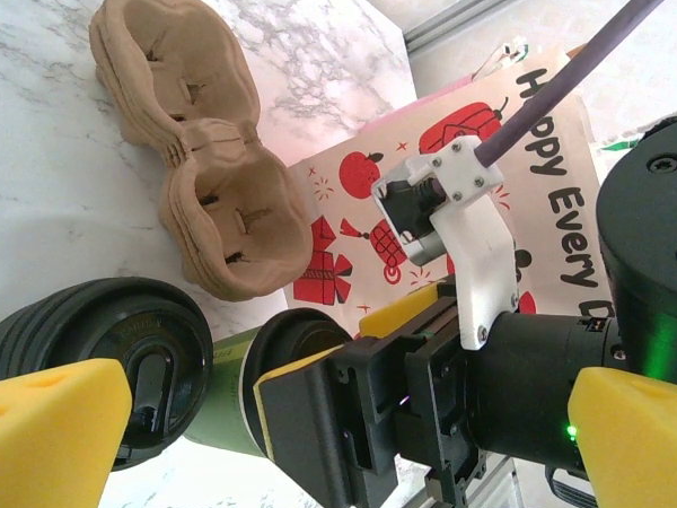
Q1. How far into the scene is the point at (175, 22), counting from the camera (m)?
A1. Maybe 0.303 m.

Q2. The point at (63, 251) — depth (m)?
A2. About 0.268 m.

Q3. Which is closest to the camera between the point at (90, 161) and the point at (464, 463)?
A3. It looks like the point at (464, 463) is nearer.

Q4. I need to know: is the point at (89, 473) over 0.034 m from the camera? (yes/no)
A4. Yes

